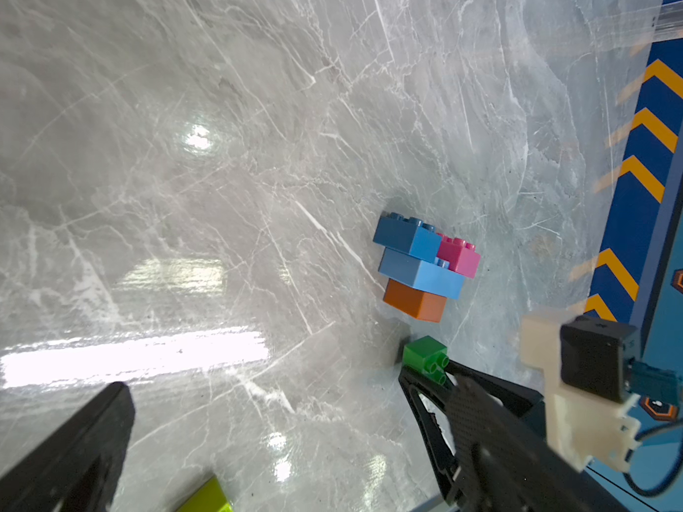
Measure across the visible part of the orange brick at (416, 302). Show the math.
Actual span: about 4.4 cm
Edges: (385, 292), (443, 312)
Span in pixels = sqrt((443 - 385)^2 + (312 - 292)^2) = 61 px
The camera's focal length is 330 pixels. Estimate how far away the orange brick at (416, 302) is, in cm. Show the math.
Distance = focal length * actual span / span in pixels = 330 * 4.4 / 61 = 23.8 cm
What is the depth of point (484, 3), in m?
0.27
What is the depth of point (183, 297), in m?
0.17
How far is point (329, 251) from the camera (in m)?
0.22
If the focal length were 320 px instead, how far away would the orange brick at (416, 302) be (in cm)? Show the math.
Distance = focal length * actual span / span in pixels = 320 * 4.4 / 61 = 23.1 cm
